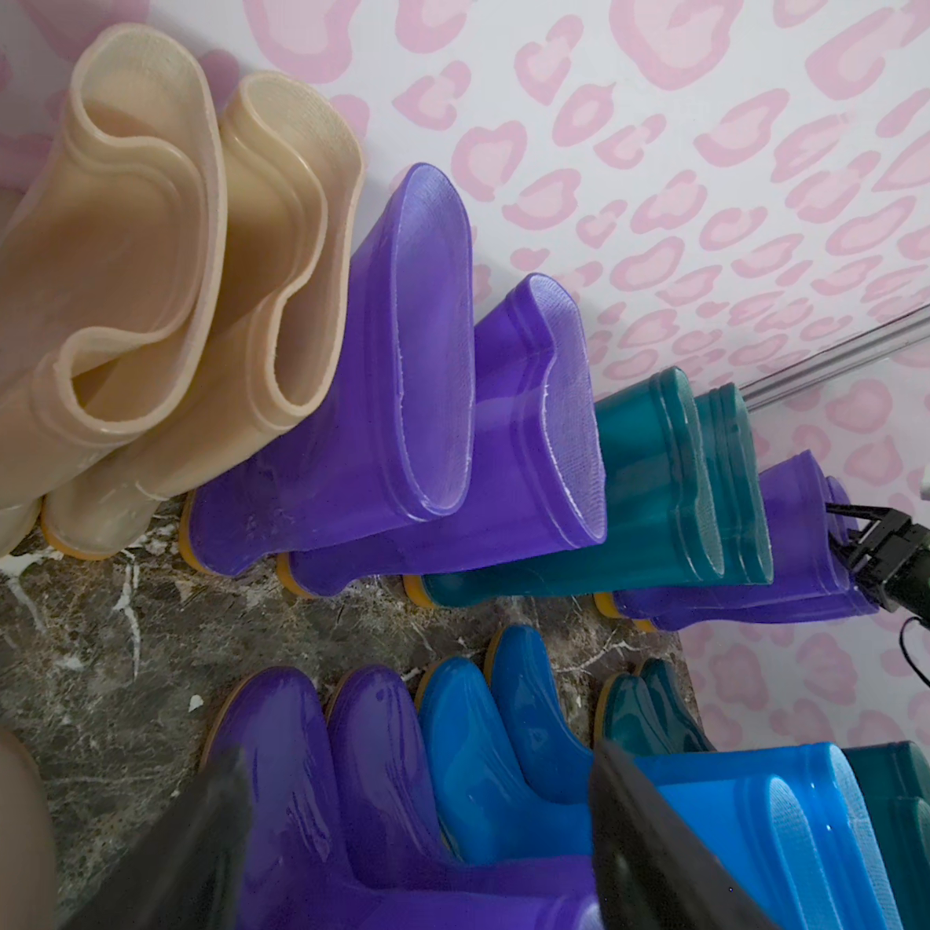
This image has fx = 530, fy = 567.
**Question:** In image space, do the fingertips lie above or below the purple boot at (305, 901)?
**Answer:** above

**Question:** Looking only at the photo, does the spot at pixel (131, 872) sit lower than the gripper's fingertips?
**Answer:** yes

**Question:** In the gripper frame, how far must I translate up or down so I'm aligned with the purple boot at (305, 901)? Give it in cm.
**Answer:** 24.2 down

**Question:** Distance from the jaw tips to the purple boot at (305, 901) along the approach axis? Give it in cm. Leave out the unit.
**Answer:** 9.6

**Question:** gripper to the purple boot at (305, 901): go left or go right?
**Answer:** left

